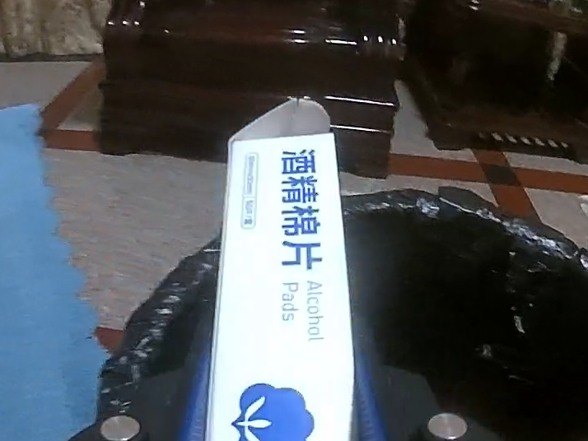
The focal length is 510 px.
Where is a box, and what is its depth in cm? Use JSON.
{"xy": [278, 438], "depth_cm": 9.1}
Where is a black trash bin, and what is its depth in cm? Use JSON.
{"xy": [470, 297], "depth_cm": 34.5}
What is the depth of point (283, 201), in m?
0.13
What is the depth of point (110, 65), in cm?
124.1
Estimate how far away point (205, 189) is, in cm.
126.6
